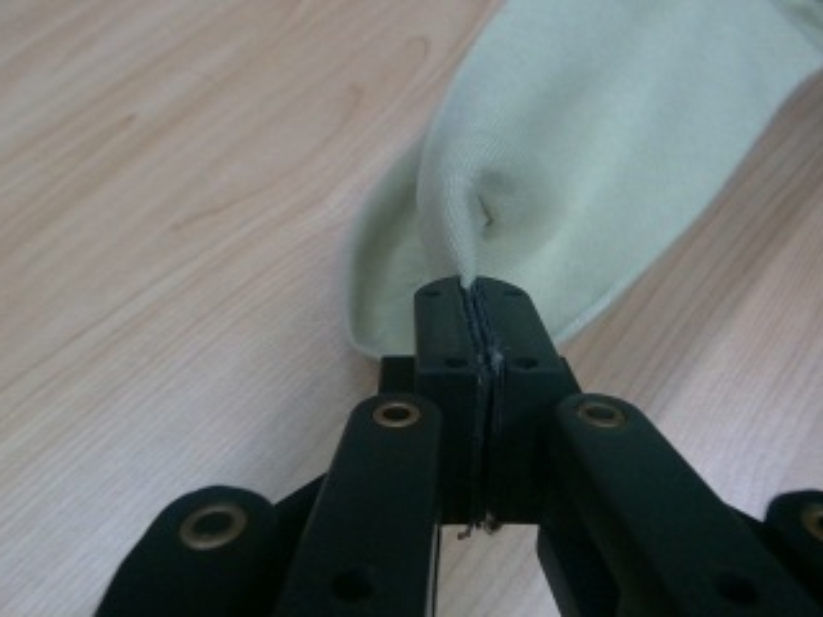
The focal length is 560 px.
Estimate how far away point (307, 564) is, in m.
0.05
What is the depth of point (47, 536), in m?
0.16
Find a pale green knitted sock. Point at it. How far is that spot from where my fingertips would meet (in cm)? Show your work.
Where the fingertips would meet: at (461, 345), depth: about 11.4 cm
Pale green knitted sock: at (615, 96), depth: about 13.1 cm
Forward = object depth - fingertip depth = 13.1 - 11.4 = 1.7 cm
Right of the fingertips: about 3.8 cm
Down from the fingertips: about -5.8 cm
Distance = sqrt(forward^2 + right^2 + down^2) = sqrt(1.7^2 + 3.8^2 + (-5.8)^2) = 7.1 cm
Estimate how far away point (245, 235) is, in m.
0.21
